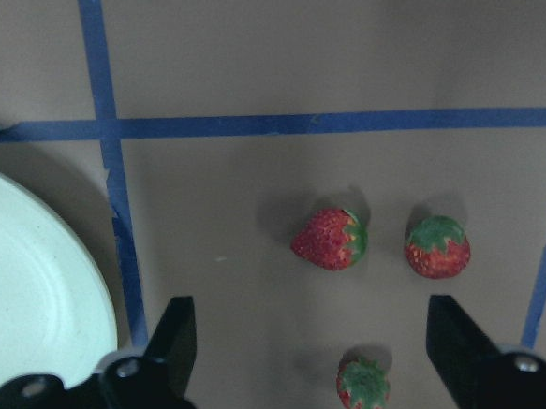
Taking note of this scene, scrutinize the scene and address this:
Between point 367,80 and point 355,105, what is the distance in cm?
1.3

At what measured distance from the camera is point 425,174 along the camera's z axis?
0.226m

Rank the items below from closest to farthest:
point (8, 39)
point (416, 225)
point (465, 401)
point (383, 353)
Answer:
1. point (465, 401)
2. point (8, 39)
3. point (416, 225)
4. point (383, 353)

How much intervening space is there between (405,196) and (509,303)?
0.329 ft

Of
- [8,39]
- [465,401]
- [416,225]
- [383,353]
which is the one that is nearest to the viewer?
[465,401]

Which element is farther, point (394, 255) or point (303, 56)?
point (394, 255)

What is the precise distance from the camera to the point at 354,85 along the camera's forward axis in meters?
0.208

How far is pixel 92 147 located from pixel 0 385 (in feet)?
0.509

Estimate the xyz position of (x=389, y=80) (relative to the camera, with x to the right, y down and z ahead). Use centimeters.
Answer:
(5.5, -5.9, 20.8)

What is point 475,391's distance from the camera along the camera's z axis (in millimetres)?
108

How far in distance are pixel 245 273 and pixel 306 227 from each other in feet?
0.153

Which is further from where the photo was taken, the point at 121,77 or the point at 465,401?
the point at 121,77

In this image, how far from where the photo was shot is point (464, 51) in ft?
0.671

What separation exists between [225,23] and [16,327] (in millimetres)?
194

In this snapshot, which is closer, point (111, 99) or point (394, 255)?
point (111, 99)

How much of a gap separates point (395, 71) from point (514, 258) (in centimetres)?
13.0

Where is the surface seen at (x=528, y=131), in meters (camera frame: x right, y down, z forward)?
(0.130, -0.037, 0.221)

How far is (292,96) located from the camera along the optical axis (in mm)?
209

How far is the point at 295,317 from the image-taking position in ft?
0.836

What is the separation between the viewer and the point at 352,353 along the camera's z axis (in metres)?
0.267

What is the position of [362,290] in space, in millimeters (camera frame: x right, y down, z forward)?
(52, 49, 251)

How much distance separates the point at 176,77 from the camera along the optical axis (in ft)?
0.665

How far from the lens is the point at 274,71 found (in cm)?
20.4
